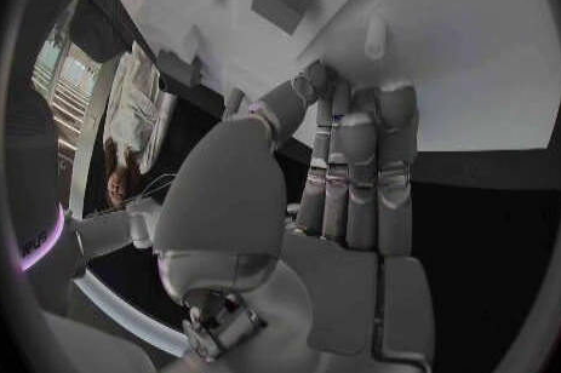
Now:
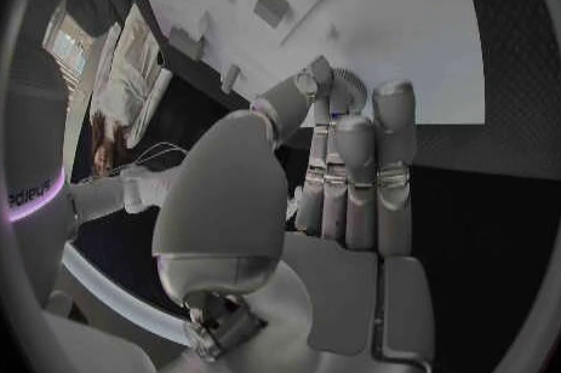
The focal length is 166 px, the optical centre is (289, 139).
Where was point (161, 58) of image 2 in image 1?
[163, 83]
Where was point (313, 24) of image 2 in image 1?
[350, 24]
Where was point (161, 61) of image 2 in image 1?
[163, 85]
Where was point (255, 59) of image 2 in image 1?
[262, 80]
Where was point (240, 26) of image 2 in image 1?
[238, 38]
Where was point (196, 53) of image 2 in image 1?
[191, 78]
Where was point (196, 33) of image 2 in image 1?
[187, 53]
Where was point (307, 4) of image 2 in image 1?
out of view
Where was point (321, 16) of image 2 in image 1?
[366, 9]
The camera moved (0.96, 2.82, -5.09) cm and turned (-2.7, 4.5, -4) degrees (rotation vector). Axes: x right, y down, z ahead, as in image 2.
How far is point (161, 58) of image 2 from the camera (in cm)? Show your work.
In image 1: (163, 83)
Lens distortion: too large to triangulate
Depth by eye: about 45.8 cm
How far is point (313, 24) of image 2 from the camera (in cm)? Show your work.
In image 1: (350, 24)
Lens distortion: too large to triangulate
Depth by eye: about 12.7 cm
